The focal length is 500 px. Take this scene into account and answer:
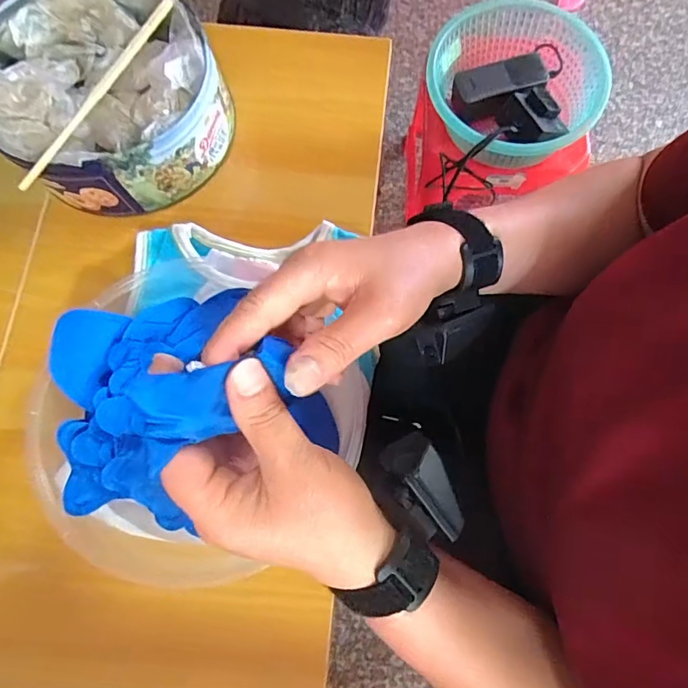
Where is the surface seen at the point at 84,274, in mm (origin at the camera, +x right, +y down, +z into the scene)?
(-216, -58, 456)

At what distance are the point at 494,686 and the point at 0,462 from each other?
0.396 meters

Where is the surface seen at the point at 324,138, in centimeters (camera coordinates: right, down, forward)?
(-1.4, -19.2, 47.4)

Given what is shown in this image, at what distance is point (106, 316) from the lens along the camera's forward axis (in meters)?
0.406

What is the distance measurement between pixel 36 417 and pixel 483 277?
0.327 metres

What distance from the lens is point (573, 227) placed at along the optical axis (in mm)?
351

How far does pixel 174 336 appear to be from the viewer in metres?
0.406

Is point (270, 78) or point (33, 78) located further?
point (270, 78)

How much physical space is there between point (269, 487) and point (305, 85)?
1.321ft

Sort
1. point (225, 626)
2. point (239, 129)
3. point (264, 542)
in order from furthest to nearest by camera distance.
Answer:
point (239, 129) → point (225, 626) → point (264, 542)

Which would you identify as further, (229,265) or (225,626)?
(229,265)

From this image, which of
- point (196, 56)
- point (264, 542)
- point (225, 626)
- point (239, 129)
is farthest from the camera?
point (239, 129)

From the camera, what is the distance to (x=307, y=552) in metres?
0.240

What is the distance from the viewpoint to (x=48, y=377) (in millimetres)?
388

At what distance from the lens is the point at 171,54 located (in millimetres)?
420

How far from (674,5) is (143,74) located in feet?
3.799

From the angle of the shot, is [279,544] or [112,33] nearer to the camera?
[279,544]

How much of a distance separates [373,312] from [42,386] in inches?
10.51

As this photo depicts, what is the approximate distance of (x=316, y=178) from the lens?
18.36 inches

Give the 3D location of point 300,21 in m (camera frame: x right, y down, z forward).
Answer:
(-0.062, -0.507, 0.805)

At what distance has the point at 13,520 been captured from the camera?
16.29 inches

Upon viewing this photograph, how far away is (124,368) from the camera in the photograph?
1.297ft

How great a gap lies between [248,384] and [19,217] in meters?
0.372
